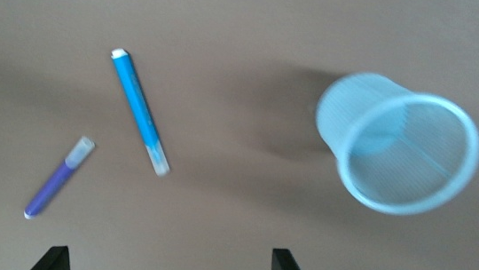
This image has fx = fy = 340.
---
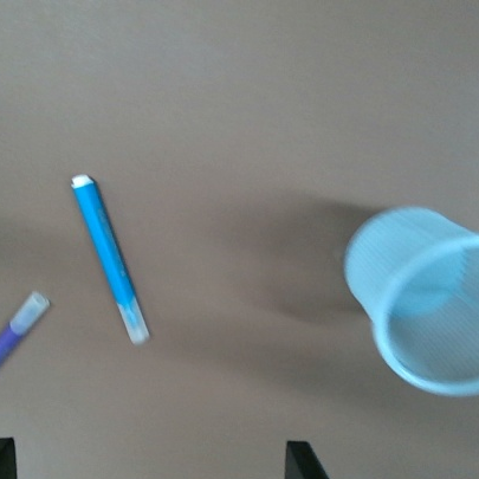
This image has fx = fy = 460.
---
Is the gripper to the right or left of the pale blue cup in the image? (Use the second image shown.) left
